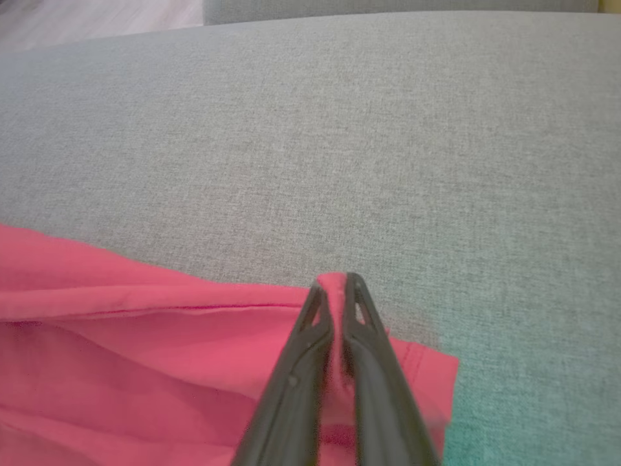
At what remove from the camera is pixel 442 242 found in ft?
0.49

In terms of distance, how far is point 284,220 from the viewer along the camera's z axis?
0.17m

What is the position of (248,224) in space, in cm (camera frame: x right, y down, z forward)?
(-3.3, -0.4, 17.3)

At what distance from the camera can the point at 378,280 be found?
14.5 cm

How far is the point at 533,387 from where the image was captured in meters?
0.11

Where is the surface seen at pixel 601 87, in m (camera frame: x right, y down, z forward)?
(0.183, -0.092, 0.188)

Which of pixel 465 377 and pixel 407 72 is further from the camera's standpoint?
pixel 407 72

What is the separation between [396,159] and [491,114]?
67mm

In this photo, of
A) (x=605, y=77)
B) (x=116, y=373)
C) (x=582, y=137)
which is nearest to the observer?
(x=116, y=373)

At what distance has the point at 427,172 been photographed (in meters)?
0.17

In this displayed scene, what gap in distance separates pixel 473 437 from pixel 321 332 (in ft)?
0.28

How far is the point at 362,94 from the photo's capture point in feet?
0.70

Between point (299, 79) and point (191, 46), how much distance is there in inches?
5.22

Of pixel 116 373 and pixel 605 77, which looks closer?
pixel 116 373

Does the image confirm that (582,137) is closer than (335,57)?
Yes

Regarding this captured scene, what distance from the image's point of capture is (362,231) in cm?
15.9

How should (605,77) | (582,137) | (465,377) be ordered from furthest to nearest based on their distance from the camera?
(605,77)
(582,137)
(465,377)

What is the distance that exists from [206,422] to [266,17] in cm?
51.6

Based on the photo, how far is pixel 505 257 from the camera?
0.14 m

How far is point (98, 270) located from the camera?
15.5 cm

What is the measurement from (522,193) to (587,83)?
10.8 cm

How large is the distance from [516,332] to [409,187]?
0.09 meters

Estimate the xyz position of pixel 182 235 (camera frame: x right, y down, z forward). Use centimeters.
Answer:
(-6.9, 0.2, 17.8)
